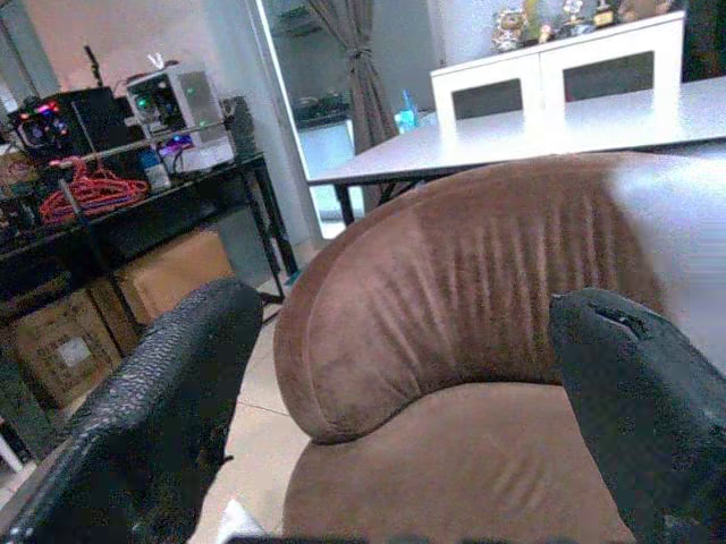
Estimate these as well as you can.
1. If you stretched a string from the surface at [346, 285] straight to the surface at [541, 18], how long would it be, in cm? Number only.
130.3
2. Is the camera closer to the surface at [589, 241] than to the surface at [526, 161]?
yes
3. Work out which of the surface at [541, 18] and the surface at [495, 470] is closer to the camera.
surface at [495, 470]
4. Depth reading at the surface at [647, 195], in cm? Number only.
67.8
5. From where the camera is, is the surface at [165, 385] the more distant one compared to the surface at [346, 285]?
no
